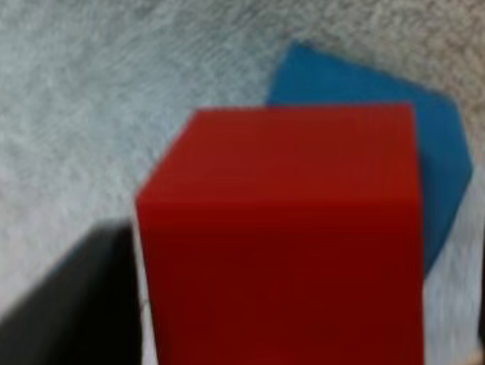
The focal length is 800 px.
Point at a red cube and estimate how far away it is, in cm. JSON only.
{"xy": [282, 263], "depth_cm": 10.4}
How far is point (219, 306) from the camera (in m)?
0.108
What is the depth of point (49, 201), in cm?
20.8
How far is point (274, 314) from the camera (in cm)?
10.7
